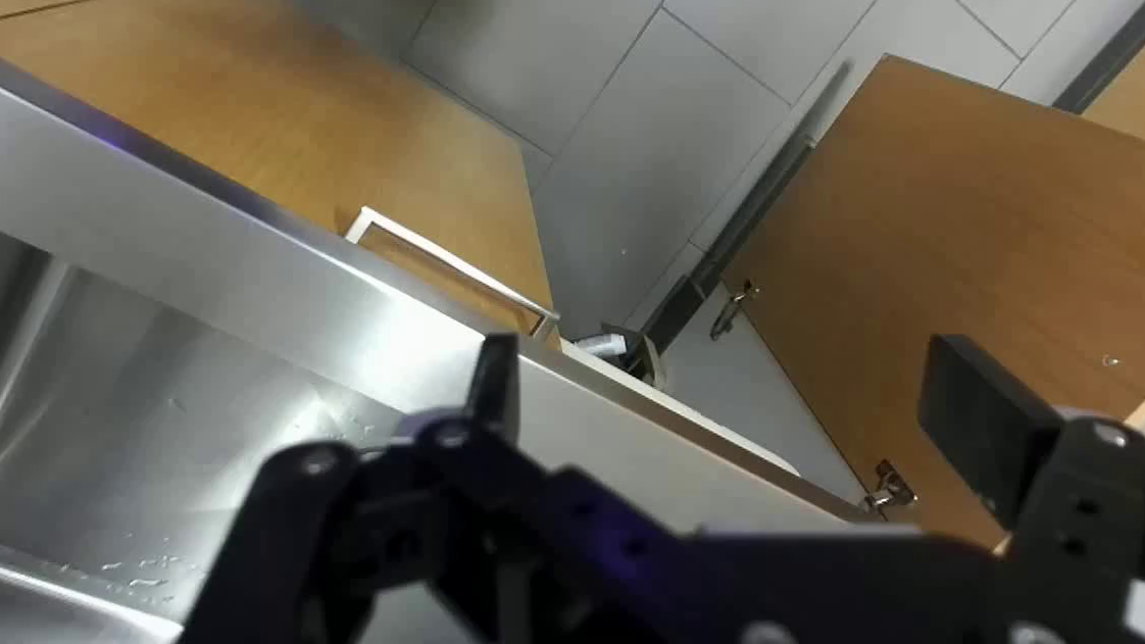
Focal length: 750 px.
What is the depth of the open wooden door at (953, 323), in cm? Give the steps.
Physical size ≈ 47.7 cm
Endpoints: (849, 464), (1101, 126)
Size in the image = √((1101 - 849)² + (464 - 126)²) = 422 px
Distance = focal length × physical size / size in the image = 750 × 47.7 / 422 = 84.8 cm
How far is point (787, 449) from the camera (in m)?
1.041
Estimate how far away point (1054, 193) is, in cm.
83.9
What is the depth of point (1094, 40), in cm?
134.9
